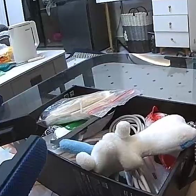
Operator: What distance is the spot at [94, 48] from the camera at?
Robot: 242 cm
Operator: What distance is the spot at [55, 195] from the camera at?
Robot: 22 cm
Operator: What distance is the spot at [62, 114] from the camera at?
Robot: 23 cm
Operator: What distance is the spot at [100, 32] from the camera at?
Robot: 240 cm
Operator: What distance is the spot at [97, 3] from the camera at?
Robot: 218 cm
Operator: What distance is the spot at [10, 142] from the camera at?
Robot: 15 cm
